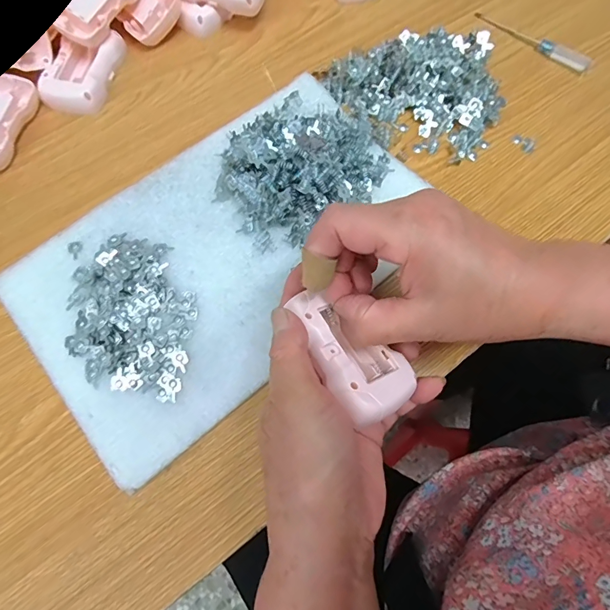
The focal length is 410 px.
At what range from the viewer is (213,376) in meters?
0.277

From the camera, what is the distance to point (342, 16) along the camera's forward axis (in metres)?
0.402

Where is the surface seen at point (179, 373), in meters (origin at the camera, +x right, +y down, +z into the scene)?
(-0.085, 0.046, 0.276)

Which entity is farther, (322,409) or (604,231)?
(604,231)

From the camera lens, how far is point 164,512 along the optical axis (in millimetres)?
257

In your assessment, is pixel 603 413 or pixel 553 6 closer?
pixel 603 413

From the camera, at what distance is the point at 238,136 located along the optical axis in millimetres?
329

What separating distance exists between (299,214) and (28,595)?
0.297 meters

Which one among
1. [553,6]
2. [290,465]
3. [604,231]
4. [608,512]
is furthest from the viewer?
[553,6]

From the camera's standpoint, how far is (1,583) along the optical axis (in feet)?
0.806

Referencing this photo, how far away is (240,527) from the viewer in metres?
0.258

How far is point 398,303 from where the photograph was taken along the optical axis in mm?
213

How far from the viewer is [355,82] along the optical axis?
0.361m

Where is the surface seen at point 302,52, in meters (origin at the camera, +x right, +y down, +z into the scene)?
(-0.003, -0.238, 0.384)

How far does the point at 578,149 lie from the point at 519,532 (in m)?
0.319

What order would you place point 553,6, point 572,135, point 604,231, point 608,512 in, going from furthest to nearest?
point 553,6 → point 572,135 → point 604,231 → point 608,512

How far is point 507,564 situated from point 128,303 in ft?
0.961

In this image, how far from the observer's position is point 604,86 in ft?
1.272

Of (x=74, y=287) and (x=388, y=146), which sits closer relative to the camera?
(x=74, y=287)

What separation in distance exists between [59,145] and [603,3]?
0.552m

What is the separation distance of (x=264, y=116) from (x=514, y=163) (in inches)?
8.71

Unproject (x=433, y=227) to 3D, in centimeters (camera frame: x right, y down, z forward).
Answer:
(6.0, -3.6, 19.0)

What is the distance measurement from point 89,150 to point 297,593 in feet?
1.179
